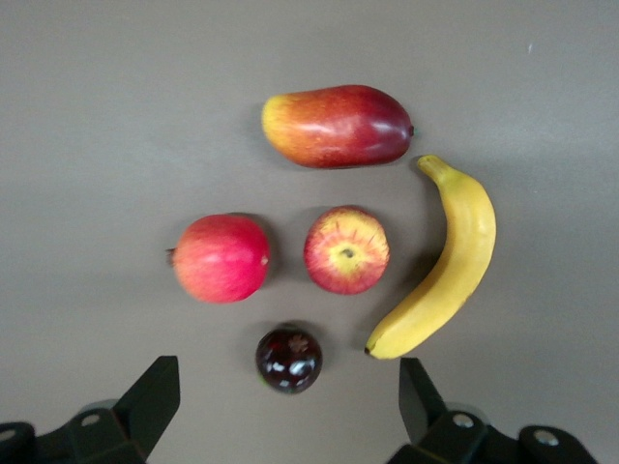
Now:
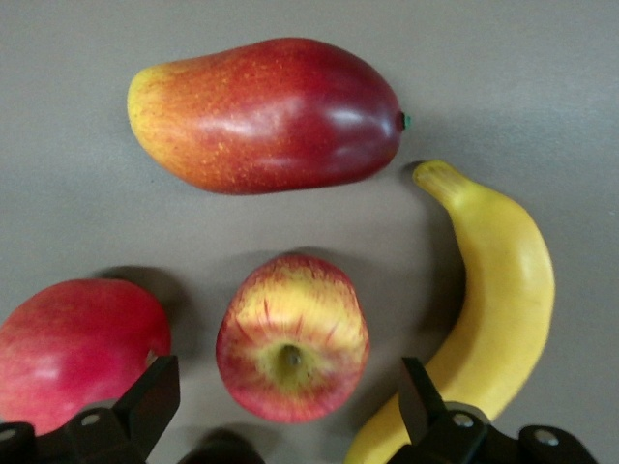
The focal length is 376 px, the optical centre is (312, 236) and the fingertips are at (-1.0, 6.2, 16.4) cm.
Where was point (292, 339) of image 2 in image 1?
[350, 242]
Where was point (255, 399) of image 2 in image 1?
[327, 277]
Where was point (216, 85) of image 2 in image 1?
[317, 108]
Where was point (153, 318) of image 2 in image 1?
[263, 239]
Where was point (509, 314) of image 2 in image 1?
[469, 242]
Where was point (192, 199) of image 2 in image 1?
[286, 172]
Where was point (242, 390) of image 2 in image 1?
[320, 271]
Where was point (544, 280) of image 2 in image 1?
[489, 223]
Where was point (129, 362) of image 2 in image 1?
[255, 258]
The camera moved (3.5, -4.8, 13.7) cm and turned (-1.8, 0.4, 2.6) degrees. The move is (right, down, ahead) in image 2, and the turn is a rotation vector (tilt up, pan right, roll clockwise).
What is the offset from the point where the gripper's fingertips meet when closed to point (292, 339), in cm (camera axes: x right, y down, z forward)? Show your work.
In image 1: (350, 242)
Lens distortion: small
Without the rotation = (350, 242) rotated by (1.8, -0.4, -2.6) degrees = (347, 229)
Parallax in y = 229 - 339 = -110 px
Pixels from centre = 229 - 236 = -7 px
Depth = (focal length * move down - pixels from centre * move ahead) / parallax = (376 * (-4.8) - (-7) * 13.7) / (-110) = (-1804.8 - (-95.9)) / (-110) = -1708.9 / (-110) = 15.5 cm
Right of the camera = (x - centre x) * depth / focal length = (292 - 312) * 15.5 / 376 = -0.8 cm
Down from the camera = (y - centre y) * depth / focal length = (339 - 236) * 15.5 / 376 = 4.2 cm
Offset = (right, down, depth) - fingertips = (-0.8, 4.2, 15.5) - (-1.0, 6.2, 16.4) = (0.2, -2.0, -0.9) cm
Between the fingers? no
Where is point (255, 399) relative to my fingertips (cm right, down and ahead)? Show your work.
In image 1: (327, 277)
Lens distortion: small
Without the rotation = (327, 277) rotated by (1.8, -0.4, -2.6) degrees = (326, 264)
Parallax in y = 264 - 399 = -135 px
Pixels from centre = 264 - 236 = 28 px
Depth = (focal length * move down - pixels from centre * move ahead) / parallax = (376 * (-4.8) - 28 * 13.7) / (-135) = (-1804.8 - 383.6) / (-135) = -2188.4 / (-135) = 16.2 cm
Right of the camera = (x - centre x) * depth / focal length = (255 - 312) * 16.2 / 376 = -2.5 cm
Down from the camera = (y - centre y) * depth / focal length = (399 - 236) * 16.2 / 376 = 7.0 cm
Offset = (right, down, depth) - fingertips = (-2.5, 7.0, 16.2) - (-1.0, 6.2, 16.4) = (-1.5, 0.8, -0.2) cm
Between the fingers? yes
